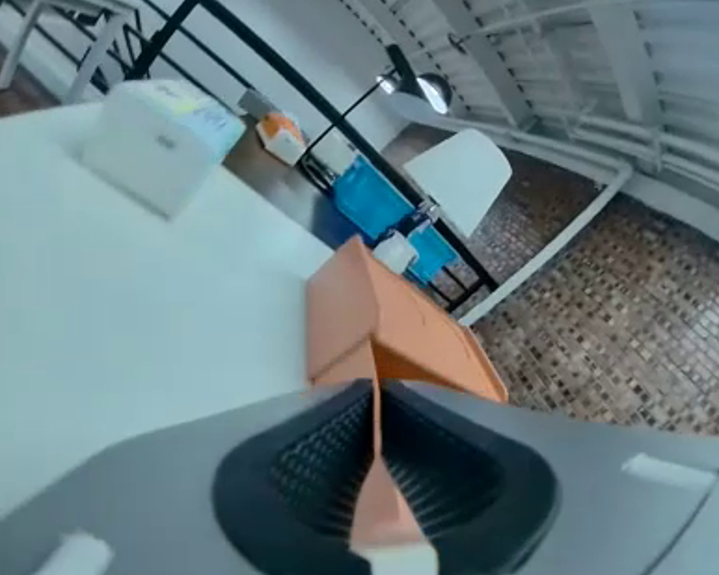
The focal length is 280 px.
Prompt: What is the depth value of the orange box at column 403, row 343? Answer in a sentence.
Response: The orange box at column 403, row 343 has a depth from the camera of 0.23 metres.

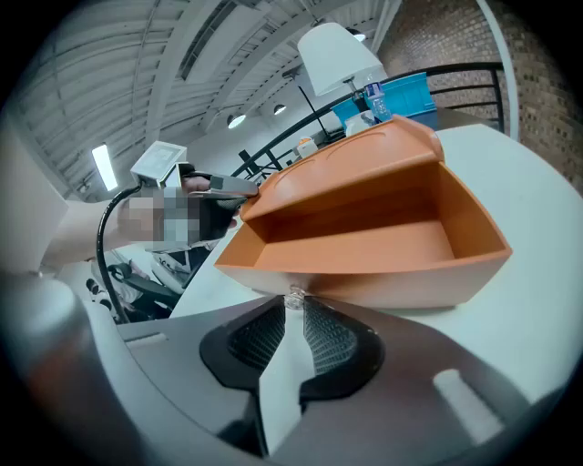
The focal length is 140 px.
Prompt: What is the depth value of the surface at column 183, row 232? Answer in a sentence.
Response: The surface at column 183, row 232 has a depth from the camera of 0.15 metres.

